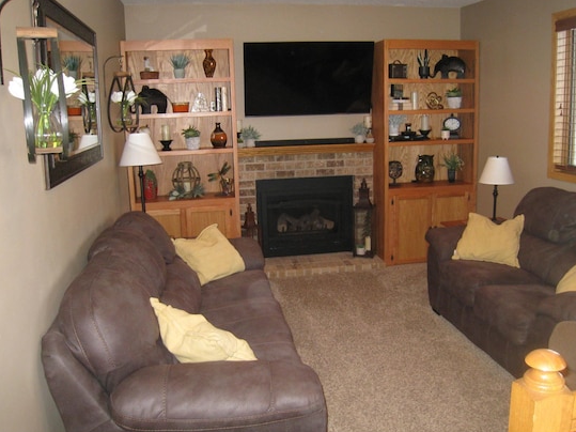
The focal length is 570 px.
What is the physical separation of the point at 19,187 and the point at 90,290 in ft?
1.51

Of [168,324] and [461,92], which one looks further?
[461,92]

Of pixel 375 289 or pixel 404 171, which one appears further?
pixel 404 171

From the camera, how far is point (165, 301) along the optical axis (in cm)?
293

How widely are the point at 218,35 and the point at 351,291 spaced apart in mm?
2799

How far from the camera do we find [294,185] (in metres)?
5.96

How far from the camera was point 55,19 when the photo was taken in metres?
2.57

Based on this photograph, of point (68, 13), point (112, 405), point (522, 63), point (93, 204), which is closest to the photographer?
point (112, 405)

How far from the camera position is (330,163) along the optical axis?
19.6 ft

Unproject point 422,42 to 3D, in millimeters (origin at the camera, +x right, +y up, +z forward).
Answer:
(1346, 1736, 5598)

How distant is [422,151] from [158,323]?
176 inches

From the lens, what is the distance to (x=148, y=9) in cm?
545

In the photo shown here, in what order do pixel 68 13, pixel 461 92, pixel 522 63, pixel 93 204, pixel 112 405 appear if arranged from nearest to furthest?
pixel 112 405, pixel 68 13, pixel 93 204, pixel 522 63, pixel 461 92

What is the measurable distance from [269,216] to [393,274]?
1.42m

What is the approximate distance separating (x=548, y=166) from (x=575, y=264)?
4.41 feet

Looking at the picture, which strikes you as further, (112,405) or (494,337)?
(494,337)

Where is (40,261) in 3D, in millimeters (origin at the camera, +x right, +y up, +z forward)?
(-966, -177, 2243)

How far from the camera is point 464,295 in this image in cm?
387

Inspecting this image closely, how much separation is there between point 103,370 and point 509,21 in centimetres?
468

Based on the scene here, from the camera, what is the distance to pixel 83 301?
2.13 metres

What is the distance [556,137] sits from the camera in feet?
15.0

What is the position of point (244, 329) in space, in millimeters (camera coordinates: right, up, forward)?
(-230, -599, 3007)

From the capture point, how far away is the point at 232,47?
518cm
